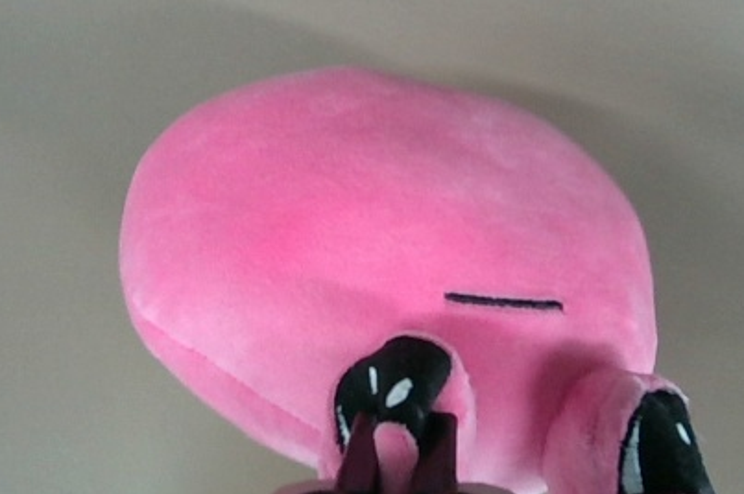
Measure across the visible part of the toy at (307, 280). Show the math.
True span ≈ 14.7 cm
Edge pixels: (120, 245), (653, 345)
Span in the image = √((653 − 120)² + (345 − 245)²) = 542 px
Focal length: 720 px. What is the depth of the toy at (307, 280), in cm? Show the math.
Depth = focal length × true span ÷ span in the image = 720 × 14.7 ÷ 542 = 19.5 cm
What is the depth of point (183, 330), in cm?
18.6
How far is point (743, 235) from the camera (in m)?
0.426
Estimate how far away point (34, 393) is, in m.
0.475
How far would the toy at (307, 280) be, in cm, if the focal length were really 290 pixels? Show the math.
Depth = focal length × true span ÷ span in the image = 290 × 14.7 ÷ 542 = 7.9 cm
